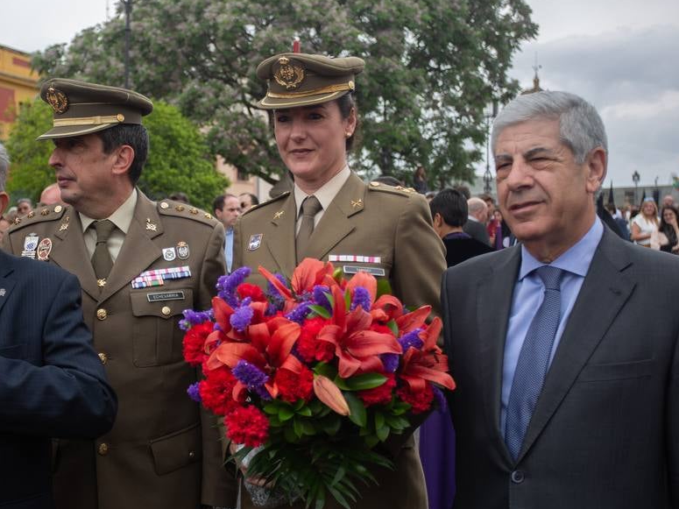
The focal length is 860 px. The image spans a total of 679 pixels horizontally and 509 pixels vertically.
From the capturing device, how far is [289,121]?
3108 mm

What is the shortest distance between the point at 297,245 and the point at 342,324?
1003 mm

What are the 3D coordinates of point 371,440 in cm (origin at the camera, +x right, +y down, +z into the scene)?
(8, 47, 219)

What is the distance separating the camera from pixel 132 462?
2.79 meters

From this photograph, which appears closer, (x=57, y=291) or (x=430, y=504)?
(x=57, y=291)

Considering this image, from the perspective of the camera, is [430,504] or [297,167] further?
[430,504]

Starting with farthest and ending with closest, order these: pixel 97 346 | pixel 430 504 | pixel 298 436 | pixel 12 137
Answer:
pixel 12 137, pixel 430 504, pixel 97 346, pixel 298 436

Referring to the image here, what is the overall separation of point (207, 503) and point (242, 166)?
23.3 meters

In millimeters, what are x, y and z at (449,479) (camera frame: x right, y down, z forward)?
(698, 1455, 5672)

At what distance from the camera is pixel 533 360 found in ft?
7.56

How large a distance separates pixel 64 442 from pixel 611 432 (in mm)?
1700

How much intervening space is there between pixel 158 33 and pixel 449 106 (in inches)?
358

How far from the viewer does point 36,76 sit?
35.4 meters

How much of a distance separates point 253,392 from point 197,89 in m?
22.8

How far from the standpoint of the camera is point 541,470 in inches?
86.9

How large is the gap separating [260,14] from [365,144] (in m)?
4.71

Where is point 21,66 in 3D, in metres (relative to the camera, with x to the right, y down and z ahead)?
(-14.09, -8.38, 36.71)

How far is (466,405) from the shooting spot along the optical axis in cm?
242

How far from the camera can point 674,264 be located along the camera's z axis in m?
2.25

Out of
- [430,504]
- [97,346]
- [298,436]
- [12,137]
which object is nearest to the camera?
[298,436]

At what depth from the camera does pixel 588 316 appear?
225cm

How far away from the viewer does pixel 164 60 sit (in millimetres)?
24645

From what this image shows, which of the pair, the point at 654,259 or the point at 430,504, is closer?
the point at 654,259
